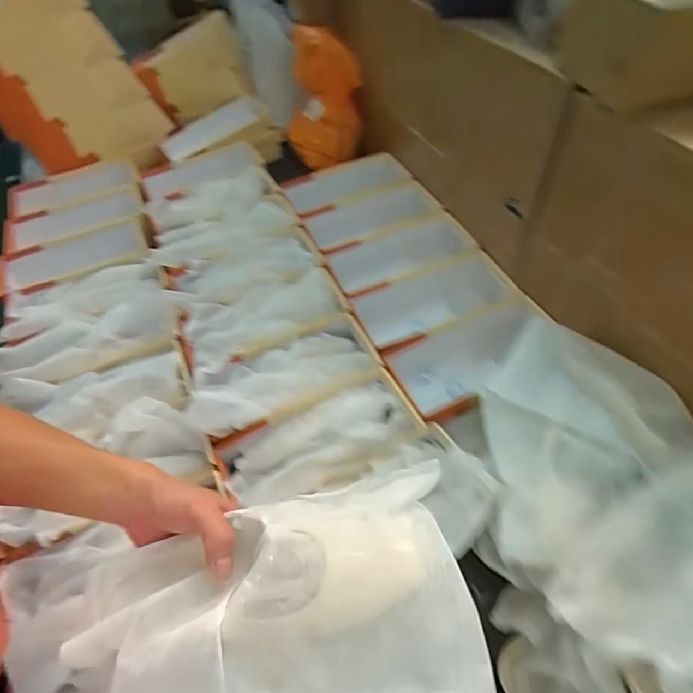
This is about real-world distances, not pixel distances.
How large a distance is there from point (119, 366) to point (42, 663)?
39.0cm

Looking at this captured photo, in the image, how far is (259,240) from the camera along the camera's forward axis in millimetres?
846

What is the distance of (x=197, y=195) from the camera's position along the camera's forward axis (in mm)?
978

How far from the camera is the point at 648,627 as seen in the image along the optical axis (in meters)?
0.341

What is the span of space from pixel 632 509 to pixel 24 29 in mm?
1404

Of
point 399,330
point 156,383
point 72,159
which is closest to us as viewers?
point 156,383

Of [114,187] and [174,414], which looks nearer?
[174,414]

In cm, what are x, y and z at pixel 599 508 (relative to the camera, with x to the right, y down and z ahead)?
(25.6, 16.4, 43.9)

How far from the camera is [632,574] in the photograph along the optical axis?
393mm

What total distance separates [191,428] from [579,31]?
683 millimetres

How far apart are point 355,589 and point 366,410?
0.944ft

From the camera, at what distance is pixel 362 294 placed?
0.774m

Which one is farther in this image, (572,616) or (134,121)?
(134,121)

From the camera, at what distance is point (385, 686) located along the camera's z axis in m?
0.286

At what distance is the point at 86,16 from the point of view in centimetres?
90.7

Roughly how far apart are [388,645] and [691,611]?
0.250 metres

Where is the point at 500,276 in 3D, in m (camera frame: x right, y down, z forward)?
(0.265, -0.120, 0.744)

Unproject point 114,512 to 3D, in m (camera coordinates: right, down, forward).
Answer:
(-0.200, 0.143, 0.374)

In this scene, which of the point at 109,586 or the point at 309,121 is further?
the point at 309,121

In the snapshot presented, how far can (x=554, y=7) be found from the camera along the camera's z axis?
0.542 m

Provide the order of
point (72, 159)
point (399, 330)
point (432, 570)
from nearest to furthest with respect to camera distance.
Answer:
point (432, 570) → point (399, 330) → point (72, 159)

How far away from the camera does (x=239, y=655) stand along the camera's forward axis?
30.3 cm

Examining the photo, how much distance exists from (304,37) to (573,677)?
128.1 cm
